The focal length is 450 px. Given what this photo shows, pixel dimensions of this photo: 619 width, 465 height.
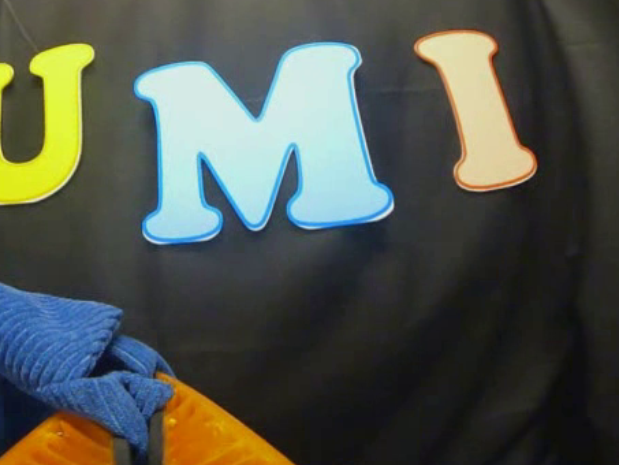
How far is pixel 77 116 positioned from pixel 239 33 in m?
0.303

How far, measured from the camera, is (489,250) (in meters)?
0.677

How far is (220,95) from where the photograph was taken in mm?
605

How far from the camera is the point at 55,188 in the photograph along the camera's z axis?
0.582m

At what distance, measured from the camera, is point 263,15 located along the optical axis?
626mm

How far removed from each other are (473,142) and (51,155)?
68.0cm

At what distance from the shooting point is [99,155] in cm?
58.8

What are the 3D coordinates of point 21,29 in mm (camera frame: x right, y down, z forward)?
(-485, -412, 571)

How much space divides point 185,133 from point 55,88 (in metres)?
0.243

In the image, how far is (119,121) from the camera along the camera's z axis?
59.3 centimetres

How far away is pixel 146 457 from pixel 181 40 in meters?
0.674

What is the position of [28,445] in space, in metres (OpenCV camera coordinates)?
(-0.064, 0.067, 0.085)

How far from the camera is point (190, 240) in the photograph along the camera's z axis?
1.956 ft

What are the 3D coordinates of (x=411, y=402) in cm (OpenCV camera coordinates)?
(19.4, 31.3, 66.8)

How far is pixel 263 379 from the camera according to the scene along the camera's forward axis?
0.609 metres

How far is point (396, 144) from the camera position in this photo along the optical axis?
2.120ft

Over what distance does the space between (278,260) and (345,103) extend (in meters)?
0.275

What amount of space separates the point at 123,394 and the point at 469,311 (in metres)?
0.655
